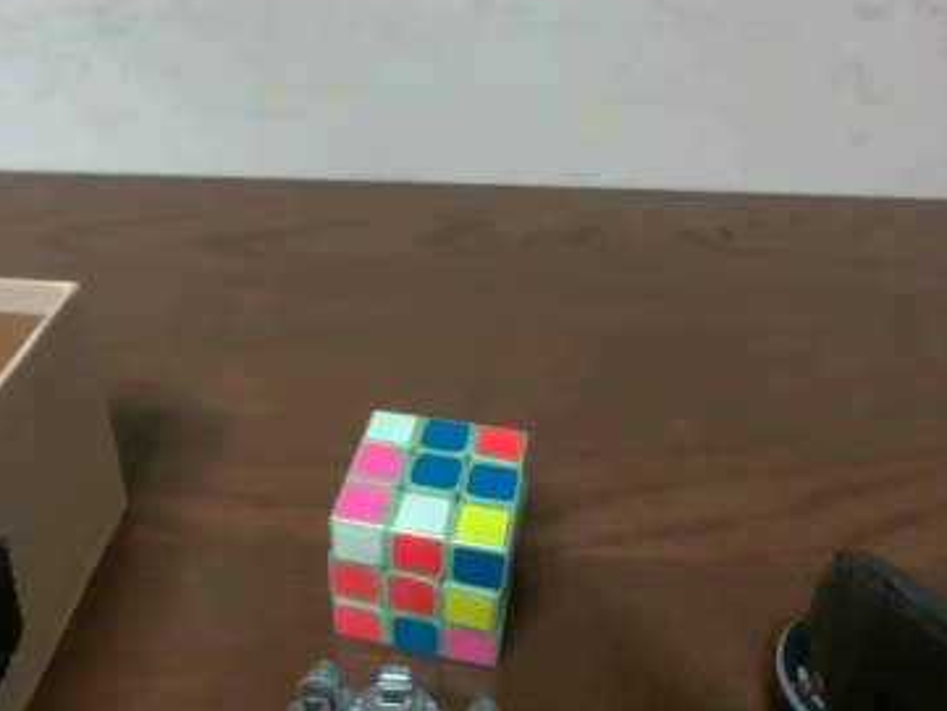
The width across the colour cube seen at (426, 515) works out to 55 mm.
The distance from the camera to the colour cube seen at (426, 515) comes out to 259 mm.
